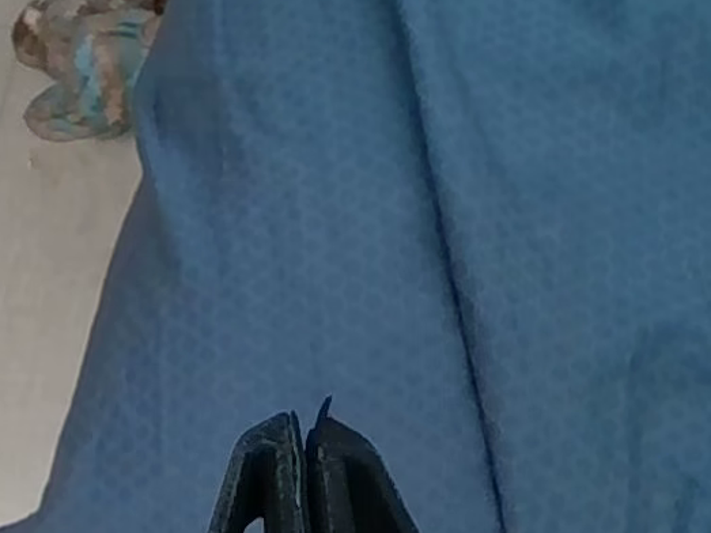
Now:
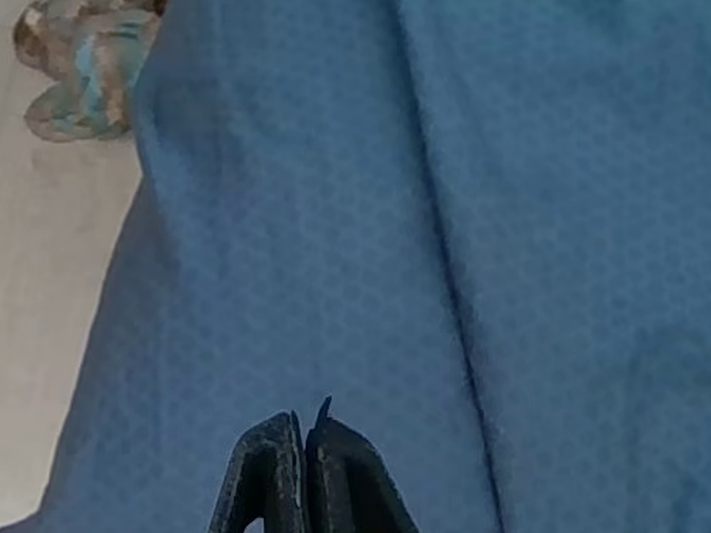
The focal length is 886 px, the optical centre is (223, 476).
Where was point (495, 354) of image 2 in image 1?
[497, 352]
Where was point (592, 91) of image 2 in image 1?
[593, 90]
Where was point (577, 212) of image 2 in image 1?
[578, 211]
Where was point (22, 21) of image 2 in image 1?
[21, 20]
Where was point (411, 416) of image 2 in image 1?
[412, 415]
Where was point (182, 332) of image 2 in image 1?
[183, 331]
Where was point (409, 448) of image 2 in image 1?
[411, 446]
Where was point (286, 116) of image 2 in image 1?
[287, 114]
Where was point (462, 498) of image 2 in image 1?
[464, 497]
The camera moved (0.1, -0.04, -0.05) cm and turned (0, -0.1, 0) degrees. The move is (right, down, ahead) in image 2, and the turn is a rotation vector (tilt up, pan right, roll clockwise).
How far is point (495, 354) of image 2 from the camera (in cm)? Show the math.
Match in image 1: (497, 352)
Lens distortion: small
With the camera's turn undone = (497, 352) rotated by (0, 0.1, 0) degrees = (499, 352)
Shift in x = 499 - 495 = 4 px, too small to triangulate
Depth ≈ 28.9 cm
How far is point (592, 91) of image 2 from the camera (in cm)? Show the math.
Match in image 1: (593, 90)
Lens distortion: small
With the camera's turn undone = (593, 90) rotated by (0, 0.1, 0) degrees = (595, 90)
Shift in x = 595 - 592 = 3 px, too small to triangulate
Depth ≈ 29.0 cm
